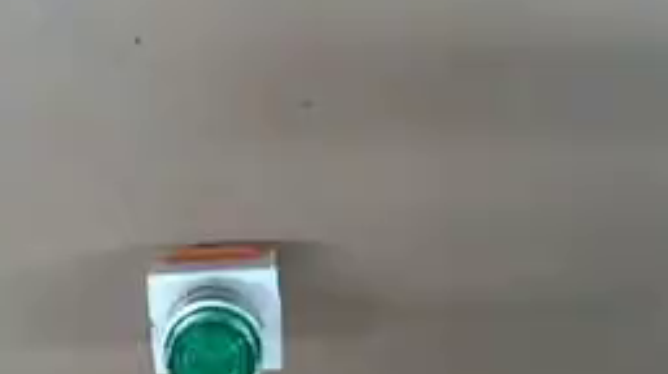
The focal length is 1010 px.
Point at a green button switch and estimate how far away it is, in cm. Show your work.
Position in the image: (214, 357)
Edge pixels: (167, 351), (261, 351)
Size in pixels = 261 - 167 = 94 px
Physical size: about 2.4 cm
Depth = focal length * physical size / size in pixels = 1010 * 2.4 / 94 = 25.8 cm
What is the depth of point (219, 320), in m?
0.260
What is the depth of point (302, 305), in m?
0.326
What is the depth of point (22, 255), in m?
0.321
